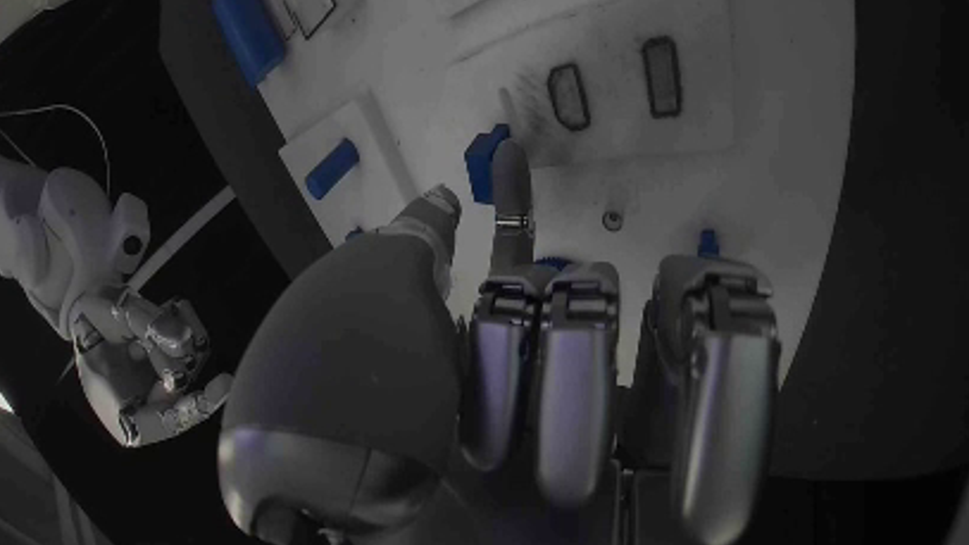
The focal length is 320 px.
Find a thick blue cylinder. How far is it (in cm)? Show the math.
Pixel: (344, 155)
Edges: (309, 192), (353, 149)
Span in the image = √((353 - 309)² + (192 - 149)²) = 62 px
Physical span ≈ 3.8 cm
Distance from the camera = focal length × physical span / span in the image = 320 × 3.8 / 62 = 19.6 cm
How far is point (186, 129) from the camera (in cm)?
120.0
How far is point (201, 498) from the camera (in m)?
0.980
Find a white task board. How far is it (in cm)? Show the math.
Pixel: (379, 186)
Edges: (303, 194), (396, 147)
Span in the image = √((396 - 303)² + (194 - 147)²) = 104 px
Physical span ≈ 6.8 cm
Distance from the camera = focal length × physical span / span in the image = 320 × 6.8 / 104 = 20.9 cm
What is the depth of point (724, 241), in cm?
11.7
